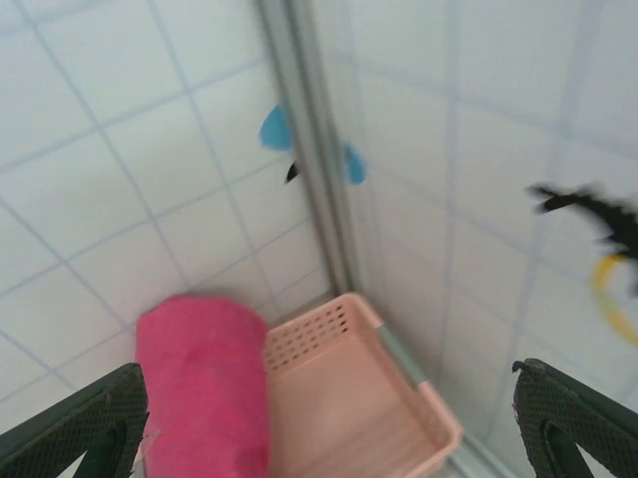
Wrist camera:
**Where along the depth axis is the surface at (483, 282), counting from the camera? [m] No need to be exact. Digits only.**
0.31

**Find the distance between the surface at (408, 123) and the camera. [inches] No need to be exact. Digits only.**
11

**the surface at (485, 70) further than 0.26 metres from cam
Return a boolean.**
False

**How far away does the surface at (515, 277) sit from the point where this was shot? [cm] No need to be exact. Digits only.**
27

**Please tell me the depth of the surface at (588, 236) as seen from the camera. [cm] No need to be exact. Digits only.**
21

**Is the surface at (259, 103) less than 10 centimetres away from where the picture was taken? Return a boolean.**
False

